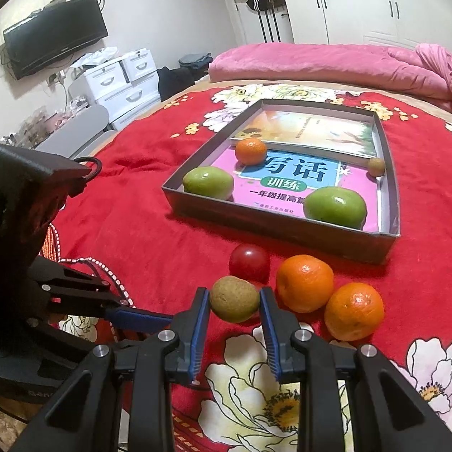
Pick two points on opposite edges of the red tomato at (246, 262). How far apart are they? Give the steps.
Actual size ≈ 3.2 cm
Endpoints: (229, 259), (270, 267)
Size in pixels = √((270 - 229)² + (267 - 259)²) = 42 px
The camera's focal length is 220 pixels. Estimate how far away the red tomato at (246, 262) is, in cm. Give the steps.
Depth = focal length × actual size / size in pixels = 220 × 3.2 / 42 = 16.8 cm
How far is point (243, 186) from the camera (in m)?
0.242
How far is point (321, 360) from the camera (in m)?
0.063
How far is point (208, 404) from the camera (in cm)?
11.8
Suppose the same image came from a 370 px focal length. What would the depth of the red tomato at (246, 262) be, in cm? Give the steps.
Depth = focal length × actual size / size in pixels = 370 × 3.2 / 42 = 28.2 cm
